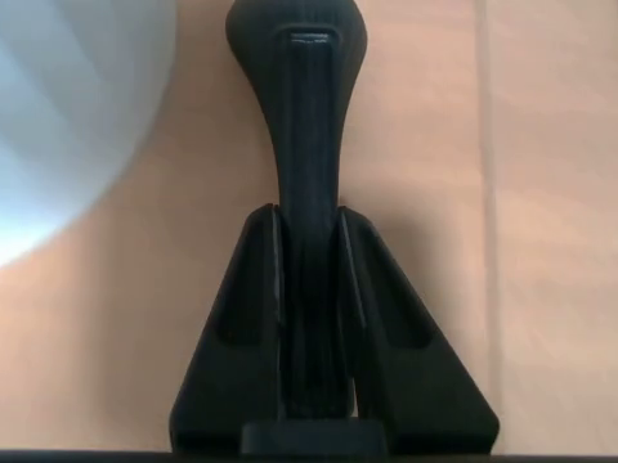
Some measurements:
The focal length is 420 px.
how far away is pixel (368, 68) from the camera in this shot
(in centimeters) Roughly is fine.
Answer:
15 cm
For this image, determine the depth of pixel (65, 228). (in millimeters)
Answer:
126 mm
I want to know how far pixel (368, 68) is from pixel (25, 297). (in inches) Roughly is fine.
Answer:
5 in
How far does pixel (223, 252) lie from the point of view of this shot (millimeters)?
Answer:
131 mm
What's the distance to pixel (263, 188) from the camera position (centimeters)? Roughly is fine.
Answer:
14 cm
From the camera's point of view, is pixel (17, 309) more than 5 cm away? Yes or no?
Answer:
yes
